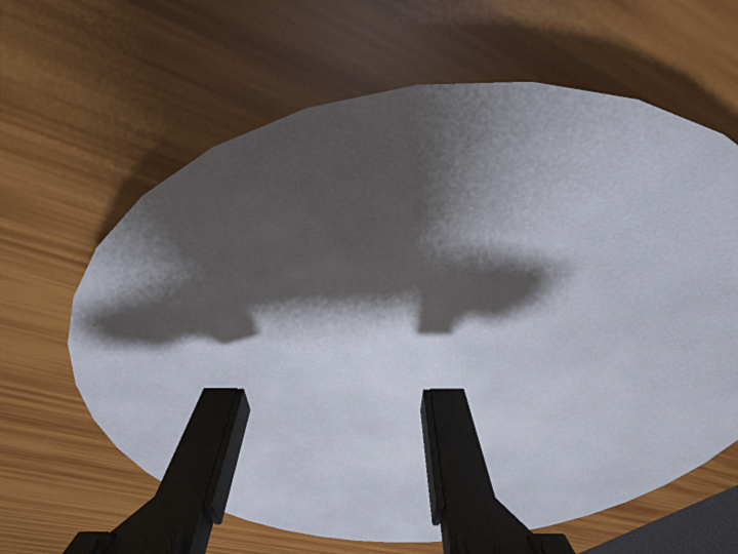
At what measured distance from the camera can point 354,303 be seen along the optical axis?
127 mm

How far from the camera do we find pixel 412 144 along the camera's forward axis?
82mm

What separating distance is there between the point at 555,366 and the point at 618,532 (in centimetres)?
19.9

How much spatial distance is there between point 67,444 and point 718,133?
0.253m

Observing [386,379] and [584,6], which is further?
[386,379]

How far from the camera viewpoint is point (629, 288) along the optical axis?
0.118m

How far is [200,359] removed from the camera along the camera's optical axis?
0.136m

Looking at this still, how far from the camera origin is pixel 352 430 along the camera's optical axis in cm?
17.5

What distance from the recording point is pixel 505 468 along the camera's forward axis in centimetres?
19.3

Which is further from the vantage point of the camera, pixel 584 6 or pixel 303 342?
pixel 303 342

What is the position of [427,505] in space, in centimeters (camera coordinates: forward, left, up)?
(20.7, -2.9, -11.4)

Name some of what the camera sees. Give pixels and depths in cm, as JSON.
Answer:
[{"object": "plate", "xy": [428, 284], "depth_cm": 12.2}]

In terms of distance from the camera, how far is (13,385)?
6.30 inches

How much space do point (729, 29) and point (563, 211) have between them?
46mm

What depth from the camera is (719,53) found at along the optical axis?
8.7 cm

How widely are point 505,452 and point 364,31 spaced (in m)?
0.177

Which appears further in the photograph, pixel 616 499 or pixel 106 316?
pixel 616 499

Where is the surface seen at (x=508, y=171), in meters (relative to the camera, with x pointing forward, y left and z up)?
(0.088, -0.030, 0.022)
